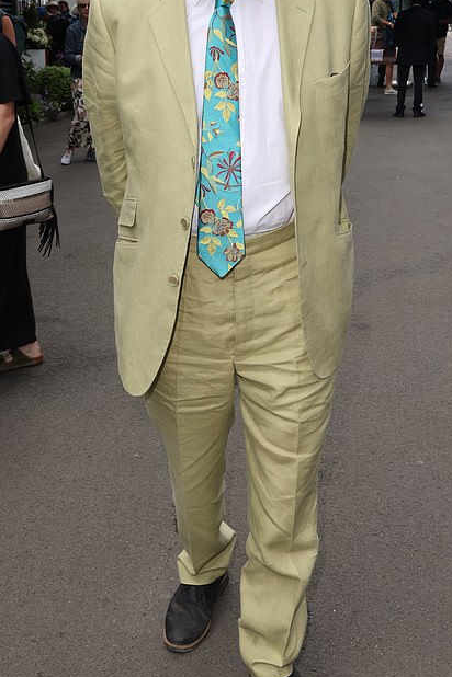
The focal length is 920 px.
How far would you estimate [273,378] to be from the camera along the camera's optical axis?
2.37 m

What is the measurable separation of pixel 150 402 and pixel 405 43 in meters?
13.6

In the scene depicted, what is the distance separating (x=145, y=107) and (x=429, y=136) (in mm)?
11916

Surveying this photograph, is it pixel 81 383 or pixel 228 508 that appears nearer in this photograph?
pixel 228 508

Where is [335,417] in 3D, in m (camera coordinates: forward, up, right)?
(4.37, -0.37, 0.52)

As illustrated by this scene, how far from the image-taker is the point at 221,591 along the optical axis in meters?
3.10

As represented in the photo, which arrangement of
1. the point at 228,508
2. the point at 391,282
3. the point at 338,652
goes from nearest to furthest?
the point at 338,652 → the point at 228,508 → the point at 391,282

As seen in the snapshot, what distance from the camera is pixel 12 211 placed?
4275 millimetres

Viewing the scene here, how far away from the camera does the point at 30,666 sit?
2795mm

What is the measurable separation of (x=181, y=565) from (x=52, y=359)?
239 cm

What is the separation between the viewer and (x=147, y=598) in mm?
3100

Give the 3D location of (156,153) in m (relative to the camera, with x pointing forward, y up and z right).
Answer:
(2.23, 0.45, -0.17)

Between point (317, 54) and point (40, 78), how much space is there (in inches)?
544

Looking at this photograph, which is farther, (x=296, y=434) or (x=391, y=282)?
(x=391, y=282)

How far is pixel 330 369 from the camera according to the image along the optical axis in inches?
95.4

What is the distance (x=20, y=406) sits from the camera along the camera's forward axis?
178 inches

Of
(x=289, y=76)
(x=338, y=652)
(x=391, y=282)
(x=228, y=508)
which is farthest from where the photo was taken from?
(x=391, y=282)

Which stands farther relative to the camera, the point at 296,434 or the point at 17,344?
the point at 17,344

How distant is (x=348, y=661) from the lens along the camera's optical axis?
282 centimetres

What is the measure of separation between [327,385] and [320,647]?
0.92 meters

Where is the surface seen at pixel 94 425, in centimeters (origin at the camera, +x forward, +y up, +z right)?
(431, -40, -61)

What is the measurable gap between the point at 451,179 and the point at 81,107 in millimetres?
4317

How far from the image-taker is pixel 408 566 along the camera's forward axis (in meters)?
3.26
